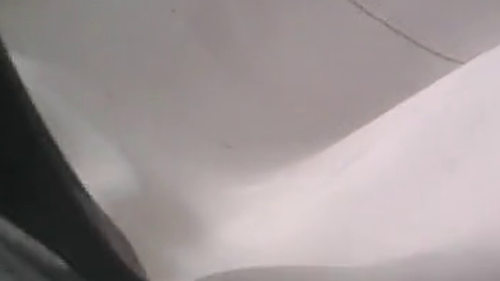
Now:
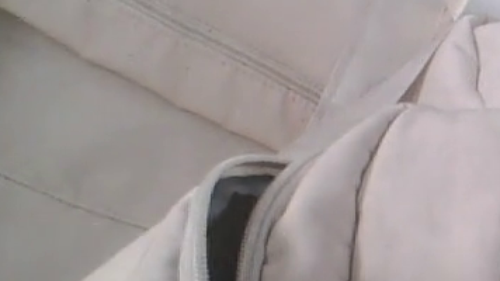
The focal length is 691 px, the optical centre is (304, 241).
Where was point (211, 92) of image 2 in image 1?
out of view
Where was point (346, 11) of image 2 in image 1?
out of view
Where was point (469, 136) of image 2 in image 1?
out of view
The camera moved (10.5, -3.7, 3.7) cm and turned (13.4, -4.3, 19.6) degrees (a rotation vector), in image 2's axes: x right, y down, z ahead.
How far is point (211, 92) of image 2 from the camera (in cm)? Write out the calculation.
Same point in image 1: out of view, so can't triangulate
Depth by eye: about 32.9 cm
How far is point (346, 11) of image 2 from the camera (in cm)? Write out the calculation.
Same point in image 1: out of view, so can't triangulate
Depth by eye: about 33.5 cm
